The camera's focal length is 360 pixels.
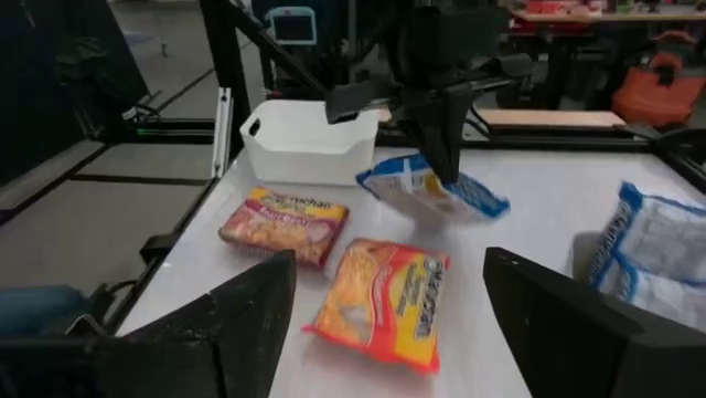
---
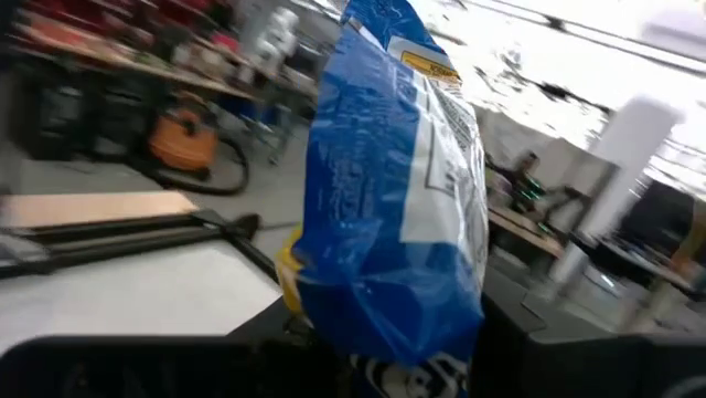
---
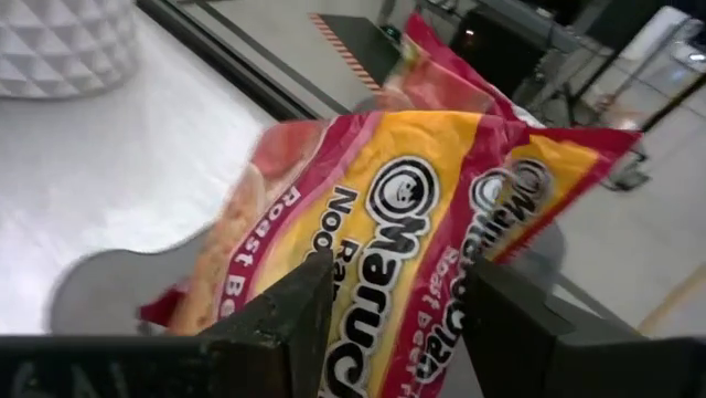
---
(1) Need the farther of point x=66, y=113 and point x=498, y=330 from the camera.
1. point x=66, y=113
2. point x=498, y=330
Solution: 1
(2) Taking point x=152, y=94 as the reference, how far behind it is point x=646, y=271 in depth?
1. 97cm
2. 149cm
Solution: 2
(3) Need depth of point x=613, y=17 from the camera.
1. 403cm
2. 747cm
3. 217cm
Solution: 3
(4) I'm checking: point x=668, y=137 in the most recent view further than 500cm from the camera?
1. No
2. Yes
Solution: 1
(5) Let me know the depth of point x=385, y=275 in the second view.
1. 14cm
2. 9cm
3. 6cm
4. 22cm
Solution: 3
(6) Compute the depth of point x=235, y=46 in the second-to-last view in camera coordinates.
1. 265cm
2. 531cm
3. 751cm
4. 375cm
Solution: 4
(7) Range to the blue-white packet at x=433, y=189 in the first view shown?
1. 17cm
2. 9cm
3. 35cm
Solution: 3
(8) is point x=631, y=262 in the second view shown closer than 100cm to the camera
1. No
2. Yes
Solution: 1
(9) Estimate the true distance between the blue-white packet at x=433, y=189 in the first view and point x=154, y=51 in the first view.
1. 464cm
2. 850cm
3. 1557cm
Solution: 1
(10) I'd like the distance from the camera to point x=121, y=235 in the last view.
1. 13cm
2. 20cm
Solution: 2
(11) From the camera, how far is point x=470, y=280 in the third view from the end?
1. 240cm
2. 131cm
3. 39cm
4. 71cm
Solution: 3
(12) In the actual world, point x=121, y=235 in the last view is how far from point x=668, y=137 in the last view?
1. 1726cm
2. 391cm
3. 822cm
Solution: 2
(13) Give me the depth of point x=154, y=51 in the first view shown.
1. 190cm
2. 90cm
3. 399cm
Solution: 3
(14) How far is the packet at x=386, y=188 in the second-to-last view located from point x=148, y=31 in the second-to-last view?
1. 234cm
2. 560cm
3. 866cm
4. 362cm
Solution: 4
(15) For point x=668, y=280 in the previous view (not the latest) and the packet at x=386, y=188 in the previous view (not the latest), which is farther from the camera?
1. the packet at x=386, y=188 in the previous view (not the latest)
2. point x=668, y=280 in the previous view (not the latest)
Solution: 2
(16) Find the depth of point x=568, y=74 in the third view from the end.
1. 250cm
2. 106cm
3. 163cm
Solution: 1
